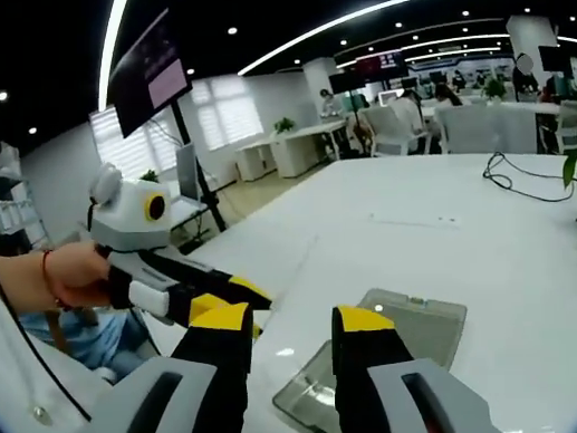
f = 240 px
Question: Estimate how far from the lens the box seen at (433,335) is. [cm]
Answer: 23.9 centimeters

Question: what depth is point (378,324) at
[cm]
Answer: 8.6 centimeters

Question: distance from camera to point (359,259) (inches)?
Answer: 19.0 inches

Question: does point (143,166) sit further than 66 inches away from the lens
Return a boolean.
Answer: true

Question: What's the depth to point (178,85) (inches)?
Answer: 24.9 inches

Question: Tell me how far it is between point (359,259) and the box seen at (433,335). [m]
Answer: 0.255 meters

